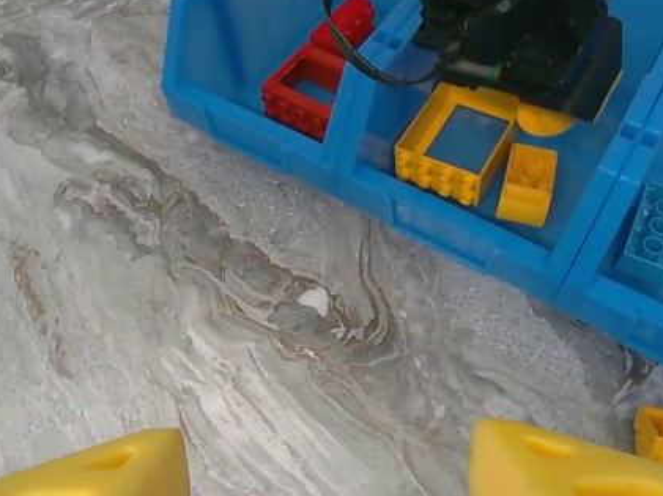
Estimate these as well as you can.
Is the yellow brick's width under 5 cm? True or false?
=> True
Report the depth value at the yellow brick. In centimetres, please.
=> 41.2
